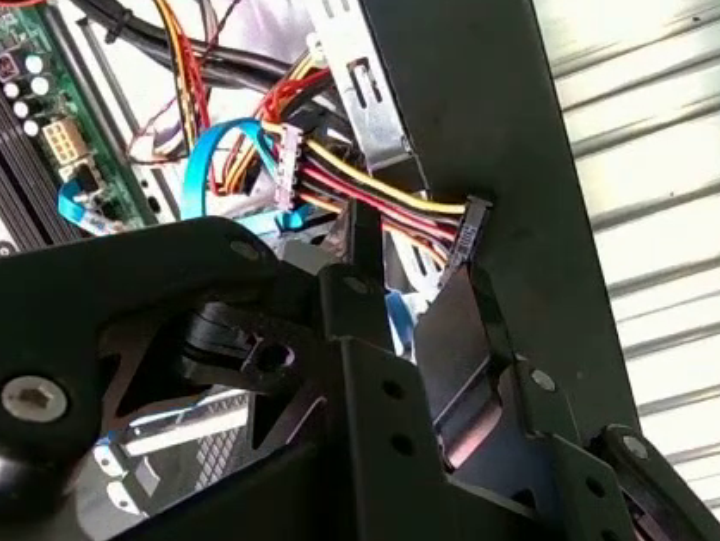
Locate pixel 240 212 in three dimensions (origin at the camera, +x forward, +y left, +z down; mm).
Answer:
(336, 58, -28)

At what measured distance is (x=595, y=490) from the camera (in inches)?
3.74

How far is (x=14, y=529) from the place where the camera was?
65mm

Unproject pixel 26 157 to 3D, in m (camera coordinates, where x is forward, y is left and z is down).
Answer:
(0.338, 0.165, -0.056)

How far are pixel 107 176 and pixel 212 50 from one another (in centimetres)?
10.2

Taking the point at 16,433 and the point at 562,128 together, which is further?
the point at 562,128

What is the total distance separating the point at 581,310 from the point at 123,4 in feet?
0.77

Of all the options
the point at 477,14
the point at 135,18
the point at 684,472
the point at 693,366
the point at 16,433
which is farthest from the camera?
the point at 684,472

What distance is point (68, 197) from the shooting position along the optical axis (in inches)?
12.19

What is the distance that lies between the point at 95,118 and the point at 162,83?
38mm

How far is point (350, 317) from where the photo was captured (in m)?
0.11

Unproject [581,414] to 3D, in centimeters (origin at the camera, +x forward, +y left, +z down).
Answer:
(19.4, -6.4, 4.1)

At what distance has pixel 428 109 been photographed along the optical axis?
0.17m

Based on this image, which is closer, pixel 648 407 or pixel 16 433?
pixel 16 433

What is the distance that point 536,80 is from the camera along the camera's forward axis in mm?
162

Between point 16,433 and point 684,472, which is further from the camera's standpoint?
point 684,472

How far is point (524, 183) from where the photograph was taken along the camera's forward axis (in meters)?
0.17

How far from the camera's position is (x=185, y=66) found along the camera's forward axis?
0.27 metres

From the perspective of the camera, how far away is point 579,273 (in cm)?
17.8

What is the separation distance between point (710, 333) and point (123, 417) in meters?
0.36

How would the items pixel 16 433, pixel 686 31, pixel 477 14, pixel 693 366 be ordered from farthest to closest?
pixel 693 366
pixel 686 31
pixel 477 14
pixel 16 433

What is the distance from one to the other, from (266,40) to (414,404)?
27.2 cm
